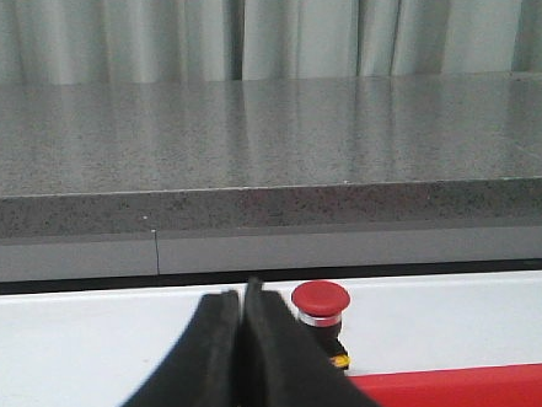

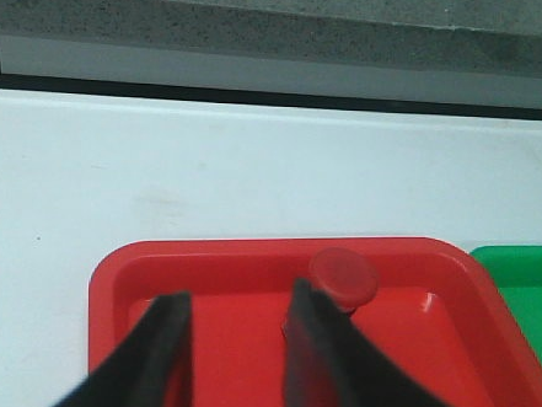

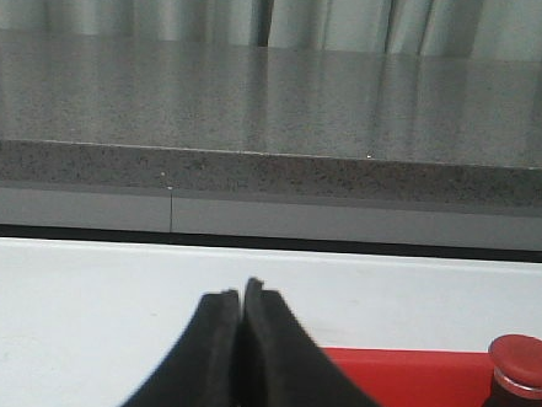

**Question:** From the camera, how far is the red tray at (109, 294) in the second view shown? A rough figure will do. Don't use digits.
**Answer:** Thirty-five centimetres.

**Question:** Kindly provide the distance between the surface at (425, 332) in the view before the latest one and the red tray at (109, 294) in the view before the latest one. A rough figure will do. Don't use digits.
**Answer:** Twenty-one centimetres.

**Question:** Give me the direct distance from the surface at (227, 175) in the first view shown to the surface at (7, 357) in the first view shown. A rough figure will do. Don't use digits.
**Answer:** Twenty-five centimetres.

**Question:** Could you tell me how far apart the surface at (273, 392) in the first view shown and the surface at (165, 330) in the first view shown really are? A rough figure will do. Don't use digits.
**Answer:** Forty-four centimetres.

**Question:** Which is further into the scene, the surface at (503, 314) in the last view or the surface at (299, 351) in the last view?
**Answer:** The surface at (503, 314) in the last view.

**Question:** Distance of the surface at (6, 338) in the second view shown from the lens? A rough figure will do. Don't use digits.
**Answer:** Thirty-five centimetres.

